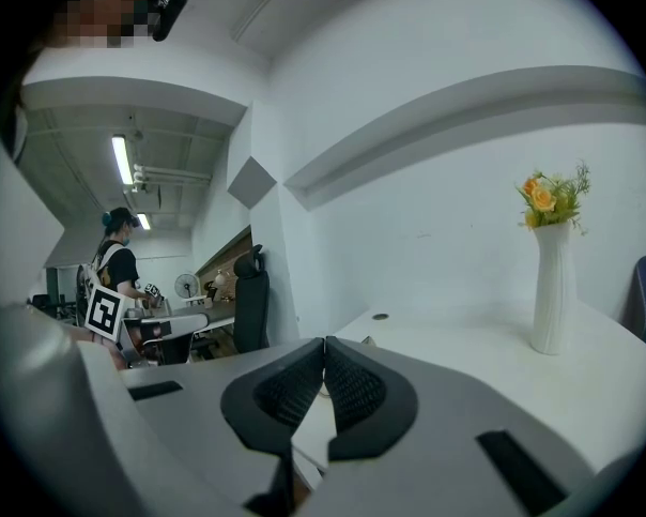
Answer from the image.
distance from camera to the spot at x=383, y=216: 66 cm
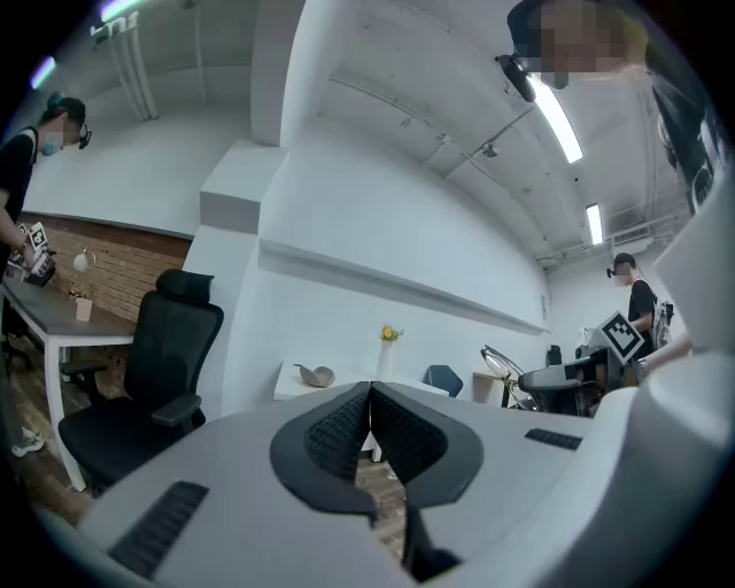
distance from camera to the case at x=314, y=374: 65 cm
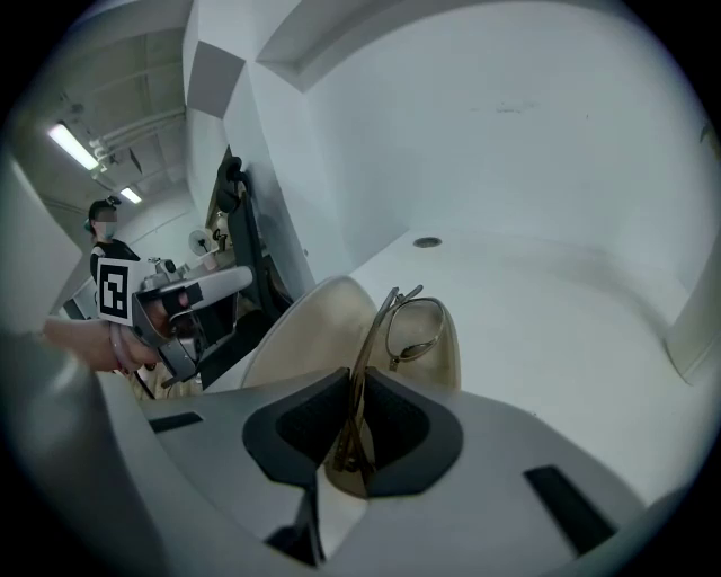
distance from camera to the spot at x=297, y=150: 47 cm
